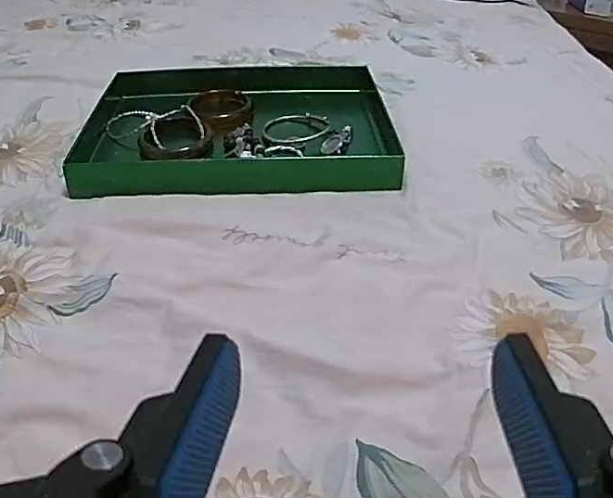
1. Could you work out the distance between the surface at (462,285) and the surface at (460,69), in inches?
About 18.6 in.
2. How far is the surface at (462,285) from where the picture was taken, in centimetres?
About 39.1 cm.
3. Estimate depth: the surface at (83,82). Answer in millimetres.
About 665 mm.
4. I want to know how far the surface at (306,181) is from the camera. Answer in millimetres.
About 478 mm.
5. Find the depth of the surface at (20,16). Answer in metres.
About 0.944 m.
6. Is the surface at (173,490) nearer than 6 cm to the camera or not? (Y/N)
N.
